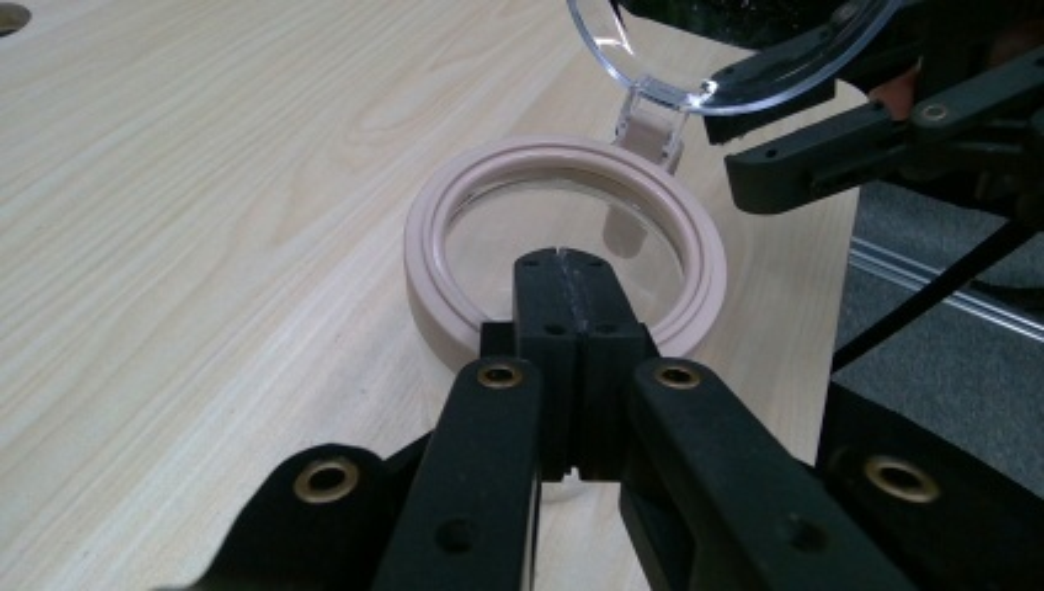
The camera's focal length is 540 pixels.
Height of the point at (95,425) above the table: 0 cm
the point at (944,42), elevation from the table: 11 cm
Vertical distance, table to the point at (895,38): 11 cm
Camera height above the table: 19 cm
